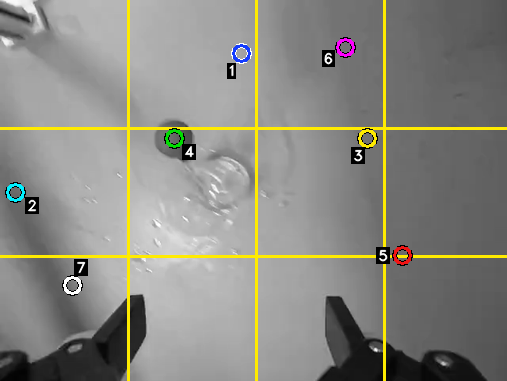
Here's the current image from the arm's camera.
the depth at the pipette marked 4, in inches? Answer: 10.3 inches.
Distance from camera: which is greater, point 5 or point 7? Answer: Point 7.
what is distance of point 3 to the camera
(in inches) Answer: 17.0 inches.
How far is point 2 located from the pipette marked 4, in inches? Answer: 18.7 inches.
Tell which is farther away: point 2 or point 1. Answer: Point 2.
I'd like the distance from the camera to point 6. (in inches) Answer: 16.1 inches.
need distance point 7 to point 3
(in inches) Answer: 23.3 inches.
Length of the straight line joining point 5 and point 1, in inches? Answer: 15.0 inches.
